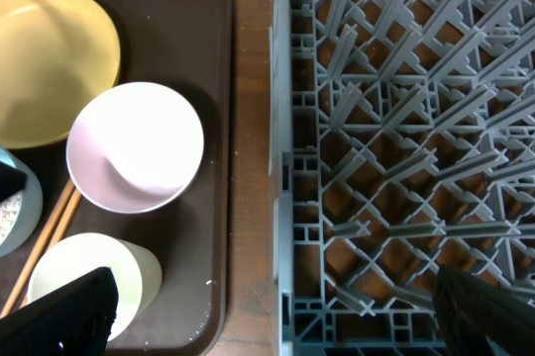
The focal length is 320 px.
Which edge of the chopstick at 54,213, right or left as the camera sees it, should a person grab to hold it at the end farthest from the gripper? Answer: Left.
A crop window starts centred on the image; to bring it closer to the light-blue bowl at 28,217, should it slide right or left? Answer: Left.
